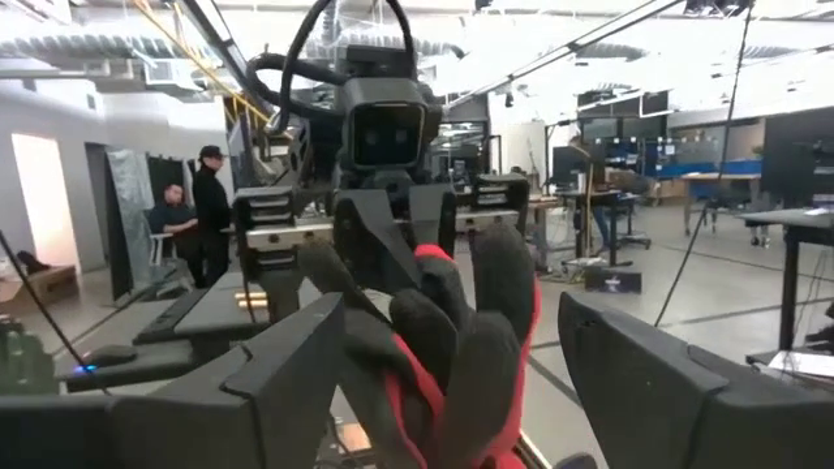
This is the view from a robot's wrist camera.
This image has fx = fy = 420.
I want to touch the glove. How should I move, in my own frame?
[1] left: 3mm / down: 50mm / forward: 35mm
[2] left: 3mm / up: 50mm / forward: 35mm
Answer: [1] left: 3mm / down: 50mm / forward: 35mm
